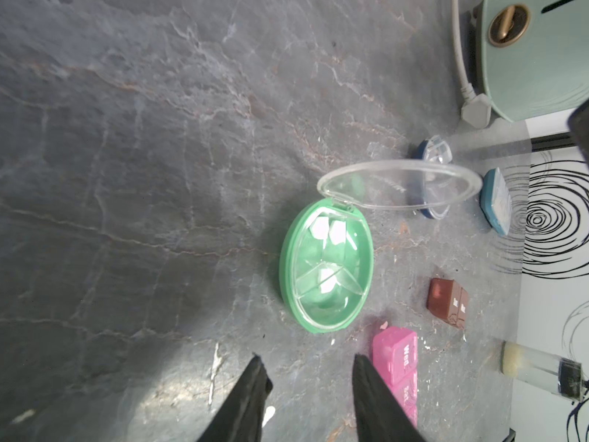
From the viewpoint of this photo, the surface at (194, 191) is 4.4 in away.
Between the surface at (579, 394) and the surface at (583, 14), the one that comes first in depth is the surface at (583, 14).
The z-distance from the camera to the surface at (33, 322) is 3.3 in.
The depth of the surface at (336, 336) is 6.7 in.
The z-distance from the camera to the surface at (102, 365) is 3.7 in.
The direct distance between the surface at (194, 191) and the surface at (33, 322) works out to 2.5 in.
The depth at the surface at (523, 160) is 23.0 in.
